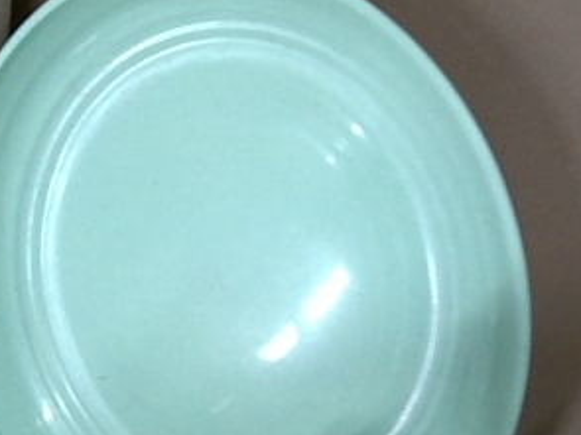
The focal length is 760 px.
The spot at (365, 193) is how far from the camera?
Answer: About 216 millimetres.
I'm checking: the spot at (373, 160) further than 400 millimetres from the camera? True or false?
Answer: False.
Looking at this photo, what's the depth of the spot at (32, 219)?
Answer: About 268 millimetres.
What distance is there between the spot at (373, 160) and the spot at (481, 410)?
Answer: About 74 millimetres.
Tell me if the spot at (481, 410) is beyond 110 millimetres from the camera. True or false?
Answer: True.
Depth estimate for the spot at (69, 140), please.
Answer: About 258 millimetres.
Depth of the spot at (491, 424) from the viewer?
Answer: About 188 millimetres.
